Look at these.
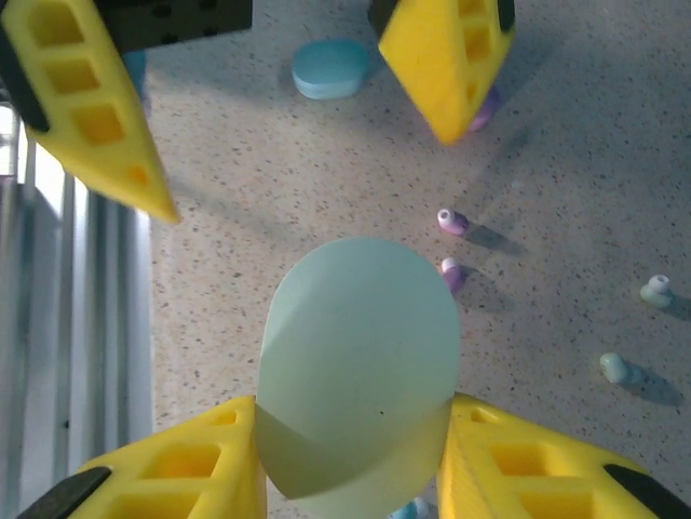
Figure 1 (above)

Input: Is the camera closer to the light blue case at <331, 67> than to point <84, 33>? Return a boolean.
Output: false
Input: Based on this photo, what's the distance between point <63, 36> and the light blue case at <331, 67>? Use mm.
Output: 243 millimetres
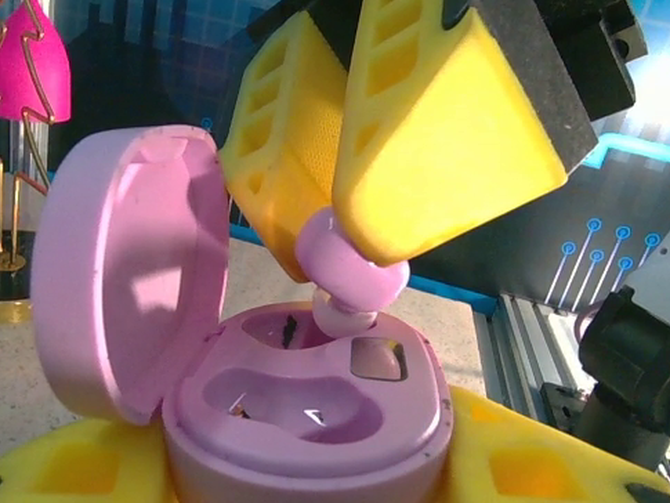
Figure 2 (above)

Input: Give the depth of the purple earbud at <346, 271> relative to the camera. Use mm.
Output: 88 millimetres
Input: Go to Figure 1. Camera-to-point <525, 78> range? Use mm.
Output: 352 millimetres
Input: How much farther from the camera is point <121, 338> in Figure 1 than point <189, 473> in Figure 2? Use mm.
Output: 230 millimetres
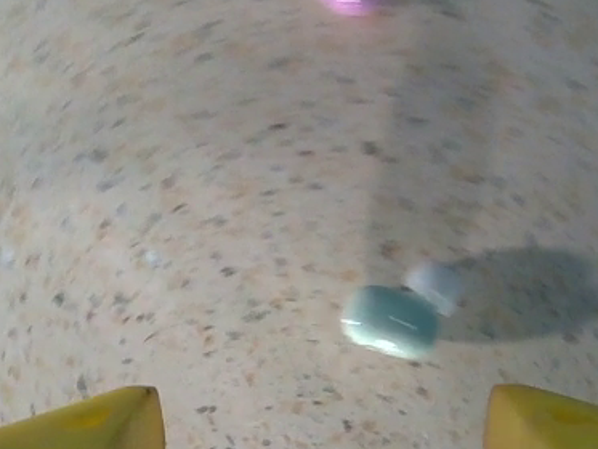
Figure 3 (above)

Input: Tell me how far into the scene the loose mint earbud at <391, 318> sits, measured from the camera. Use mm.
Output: 137 millimetres
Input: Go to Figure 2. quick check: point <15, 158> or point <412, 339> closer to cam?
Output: point <412, 339>
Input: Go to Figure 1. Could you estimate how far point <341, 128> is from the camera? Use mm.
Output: 337 millimetres
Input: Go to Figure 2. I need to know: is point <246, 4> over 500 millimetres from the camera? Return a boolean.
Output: true
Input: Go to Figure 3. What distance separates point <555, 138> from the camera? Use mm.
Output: 140 millimetres
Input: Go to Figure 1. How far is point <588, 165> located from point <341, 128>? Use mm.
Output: 199 millimetres
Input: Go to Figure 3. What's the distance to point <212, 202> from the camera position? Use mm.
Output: 158 millimetres
